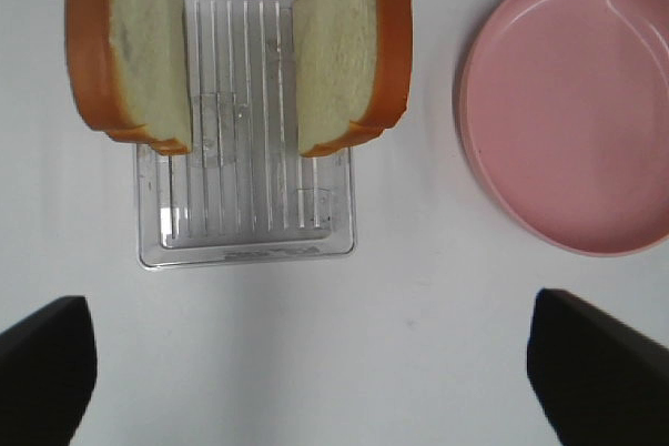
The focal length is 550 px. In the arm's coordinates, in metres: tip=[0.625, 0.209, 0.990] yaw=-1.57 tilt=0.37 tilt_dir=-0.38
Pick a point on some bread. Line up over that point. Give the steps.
Bread: at (125, 46)
Going straight down, the gripper lands at: (249, 226)
Error right in the picture ≈ -0.064 m
Error up in the picture ≈ 0.093 m
Picture right, in the arm's axes = (cos(yaw), sin(yaw)) = (cos(-1.57), sin(-1.57)) = (0.001, -1.000)
Picture up, in the arm's axes = (-sin(yaw), cos(yaw)) = (1.000, 0.001)
Move = error right · picture right + error up · picture up = -0.064 · (0.001, -1.000) + 0.093 · (1.000, 0.001) = (0.093, 0.064) m
New position = tip + move = (0.625, 0.209) + (0.093, 0.064) = (0.718, 0.273) m
Distance to move = √(0.093² + 0.064²) = 0.113 m
Lined up before moving (within 0.02 m)? 0.113 ≥ 0.02, so no
